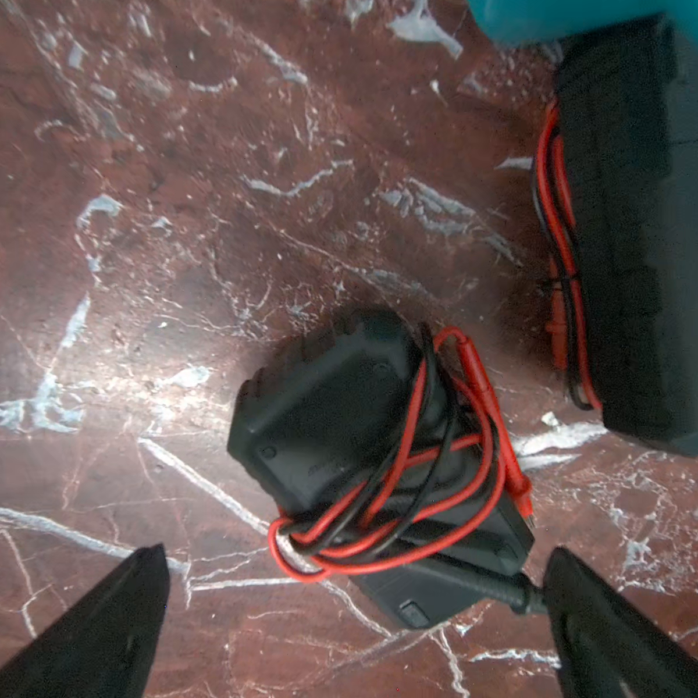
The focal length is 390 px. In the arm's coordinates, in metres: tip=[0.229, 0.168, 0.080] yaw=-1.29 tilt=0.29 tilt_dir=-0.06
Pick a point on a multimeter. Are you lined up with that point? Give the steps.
Multimeter: pixel (345, 435)
Where the gripper would land: (344, 508)
Error right in the picture ≈ 0.001 m
Error up in the picture ≈ 0.019 m
Picture right, in the arm's axes = (cos(yaw), sin(yaw)) = (cos(-1.29), sin(-1.29)) = (0.277, -0.961)
Picture up, in the arm's axes = (-sin(yaw), cos(yaw)) = (0.961, 0.277)
Move = error right × picture right + error up × picture up = 0.001 × (0.277, -0.961) + 0.019 × (0.961, 0.277) = (0.019, 0.004) m
Target = tip + move = (0.229, 0.168) + (0.019, 0.004) = (0.248, 0.172) m
Length of the move = √(0.019² + 0.004²) = 0.019 m
Lined up (within 0.02 m)? 0.019 < 0.02, so yes
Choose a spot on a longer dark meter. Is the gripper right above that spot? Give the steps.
Longer dark meter: pixel (677, 242)
Where the gripper would land: (344, 508)
Error right in the picture ≈ 0.089 m
Error up in the picture ≈ 0.073 m
Picture right, in the arm's axes = (cos(yaw), sin(yaw)) = (cos(-1.29), sin(-1.29)) = (0.277, -0.961)
Picture up, in the arm's axes = (-sin(yaw), cos(yaw)) = (0.961, 0.277)
Move = error right × picture right + error up × picture up = 0.089 × (0.277, -0.961) + 0.073 × (0.961, 0.277) = (0.095, -0.065) m
Target = tip + move = (0.229, 0.168) + (0.095, -0.065) = (0.324, 0.103) m
Length of the move = √(0.095² + (-0.065)²) = 0.115 m
Lined up (within 0.02 m)? 0.115 ≥ 0.02, so no
